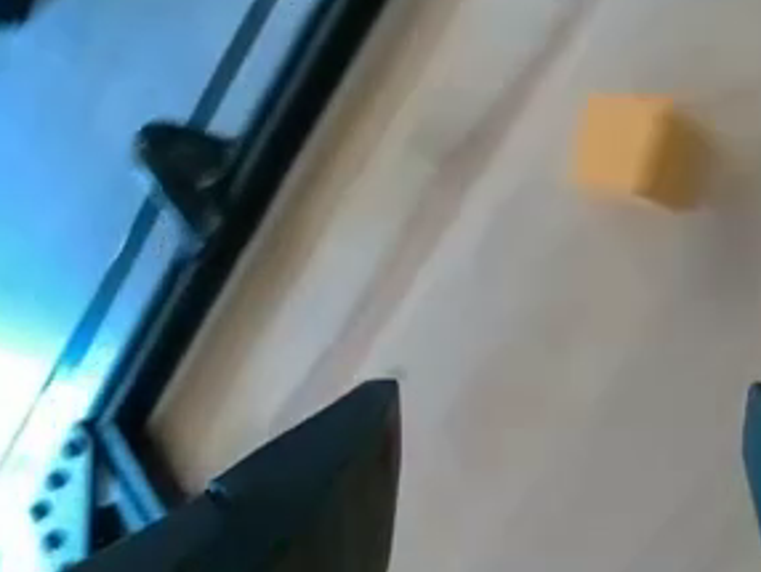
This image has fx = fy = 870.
Say the depth of the orange cube seen at (634, 150). In cm, please. Just the number. Answer: 26.0
How wide does the orange cube seen at (634, 150) measure in cm? Just the number. Answer: 4.5
